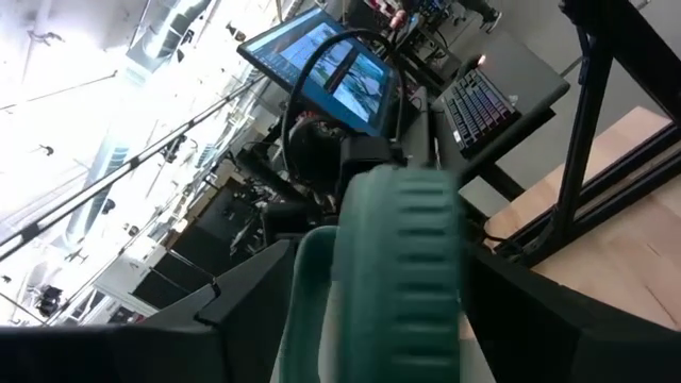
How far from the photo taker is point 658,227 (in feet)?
1.510

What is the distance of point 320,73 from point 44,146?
3620 millimetres

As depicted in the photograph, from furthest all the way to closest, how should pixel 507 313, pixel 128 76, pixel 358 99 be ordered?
pixel 128 76, pixel 358 99, pixel 507 313

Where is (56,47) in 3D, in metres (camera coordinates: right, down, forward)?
(-2.322, -1.193, 2.762)

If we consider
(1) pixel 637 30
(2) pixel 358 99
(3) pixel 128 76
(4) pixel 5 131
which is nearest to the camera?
(1) pixel 637 30

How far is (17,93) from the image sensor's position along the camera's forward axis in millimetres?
2731

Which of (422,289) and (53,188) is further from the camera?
(53,188)

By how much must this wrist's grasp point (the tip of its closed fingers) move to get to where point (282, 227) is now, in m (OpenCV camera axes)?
(-0.063, 0.009, 0.191)

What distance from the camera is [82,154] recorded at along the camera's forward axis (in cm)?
367.3

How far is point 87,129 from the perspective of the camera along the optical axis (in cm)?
353.9

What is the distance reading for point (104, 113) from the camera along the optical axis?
353.6 cm

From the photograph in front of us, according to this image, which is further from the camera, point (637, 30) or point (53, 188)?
point (53, 188)

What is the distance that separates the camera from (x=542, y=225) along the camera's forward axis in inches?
23.92

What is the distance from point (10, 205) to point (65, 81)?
1.296 metres

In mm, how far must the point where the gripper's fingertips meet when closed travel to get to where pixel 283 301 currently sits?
34

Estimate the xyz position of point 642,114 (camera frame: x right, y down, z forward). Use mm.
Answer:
(510, -137, 582)

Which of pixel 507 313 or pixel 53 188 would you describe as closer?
pixel 507 313

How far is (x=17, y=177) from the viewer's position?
10.402ft

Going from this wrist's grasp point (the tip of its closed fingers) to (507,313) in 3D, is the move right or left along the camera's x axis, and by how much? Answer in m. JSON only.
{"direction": "right", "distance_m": 0.026}

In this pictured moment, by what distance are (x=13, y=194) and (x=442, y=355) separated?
4.437 meters

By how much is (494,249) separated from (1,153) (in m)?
3.940

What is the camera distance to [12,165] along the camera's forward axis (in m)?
3.057

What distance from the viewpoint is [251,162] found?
3.468ft

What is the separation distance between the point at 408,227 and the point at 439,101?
118.3 cm

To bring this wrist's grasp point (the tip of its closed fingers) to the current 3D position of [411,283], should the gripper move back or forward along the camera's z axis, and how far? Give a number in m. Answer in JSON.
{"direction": "back", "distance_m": 0.031}

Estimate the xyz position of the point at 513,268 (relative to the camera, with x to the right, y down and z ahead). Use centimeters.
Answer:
(4.1, 1.8, 8.3)

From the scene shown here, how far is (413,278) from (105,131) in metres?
4.439
